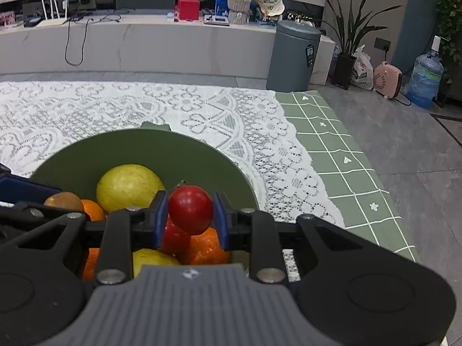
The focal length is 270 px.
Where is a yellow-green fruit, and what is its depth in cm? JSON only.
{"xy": [127, 184], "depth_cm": 24.1}
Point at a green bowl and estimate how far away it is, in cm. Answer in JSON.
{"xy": [178, 158], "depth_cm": 27.4}
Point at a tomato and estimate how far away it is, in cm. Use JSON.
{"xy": [190, 207], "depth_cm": 14.1}
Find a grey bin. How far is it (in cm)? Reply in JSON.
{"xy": [295, 46], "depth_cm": 127.1}
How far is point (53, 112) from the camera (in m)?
0.45
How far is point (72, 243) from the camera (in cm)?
7.4
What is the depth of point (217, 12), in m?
1.62
